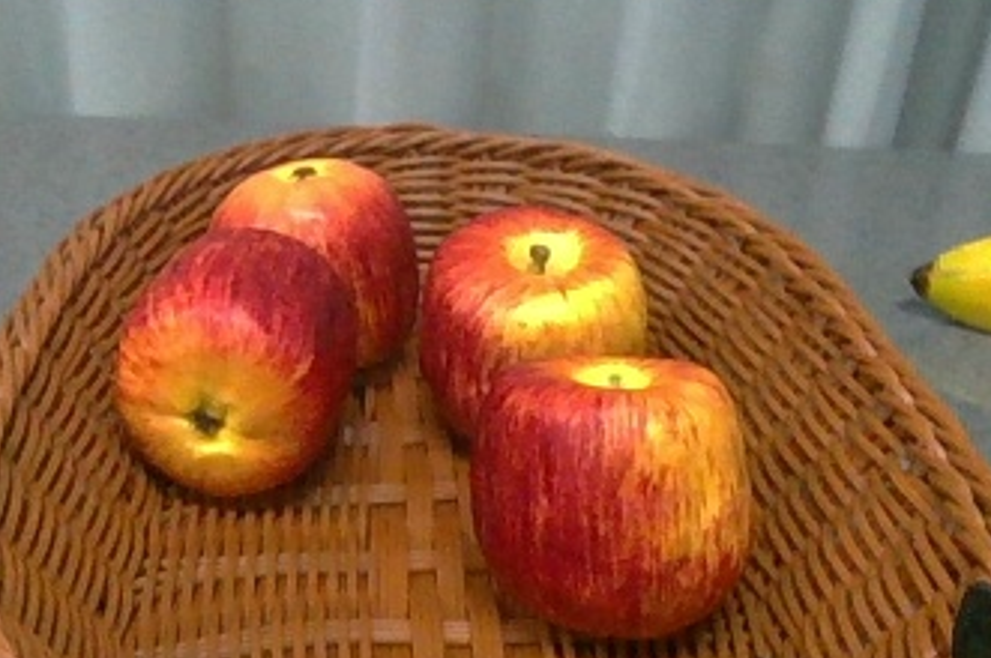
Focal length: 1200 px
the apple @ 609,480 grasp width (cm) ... 6
